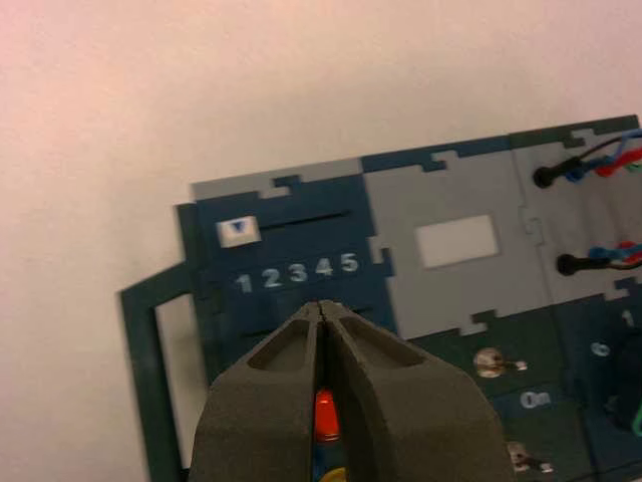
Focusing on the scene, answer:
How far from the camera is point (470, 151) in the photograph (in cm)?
27.7

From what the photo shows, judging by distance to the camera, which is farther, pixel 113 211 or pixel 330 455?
pixel 113 211

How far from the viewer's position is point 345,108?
358 mm

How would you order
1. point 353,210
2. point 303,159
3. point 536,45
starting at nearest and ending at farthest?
point 353,210
point 303,159
point 536,45

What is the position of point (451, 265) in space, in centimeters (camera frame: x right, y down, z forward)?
(7.7, 1.5, 26.4)

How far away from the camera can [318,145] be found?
349 mm

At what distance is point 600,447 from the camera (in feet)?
0.873

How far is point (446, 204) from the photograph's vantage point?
0.882 feet

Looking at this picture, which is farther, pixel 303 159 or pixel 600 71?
pixel 600 71

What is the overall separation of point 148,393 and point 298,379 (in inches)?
6.63

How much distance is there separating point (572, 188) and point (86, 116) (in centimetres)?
34.3

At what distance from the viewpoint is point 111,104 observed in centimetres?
32.1

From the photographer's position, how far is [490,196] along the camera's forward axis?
275 millimetres

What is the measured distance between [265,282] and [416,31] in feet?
0.900

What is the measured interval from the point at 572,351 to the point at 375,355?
8.96 inches

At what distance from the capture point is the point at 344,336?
0.105 meters

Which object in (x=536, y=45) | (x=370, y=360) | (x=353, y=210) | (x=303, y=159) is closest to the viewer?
(x=370, y=360)

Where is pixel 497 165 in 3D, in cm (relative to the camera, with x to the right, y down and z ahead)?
(10.9, -4.7, 27.9)

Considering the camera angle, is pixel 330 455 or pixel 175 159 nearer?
pixel 330 455

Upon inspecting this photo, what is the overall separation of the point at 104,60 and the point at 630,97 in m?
0.460

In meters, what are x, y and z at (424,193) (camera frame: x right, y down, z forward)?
(0.062, -0.029, 0.267)

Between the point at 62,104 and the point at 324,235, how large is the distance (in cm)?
22.9

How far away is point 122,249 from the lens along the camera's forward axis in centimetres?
30.8
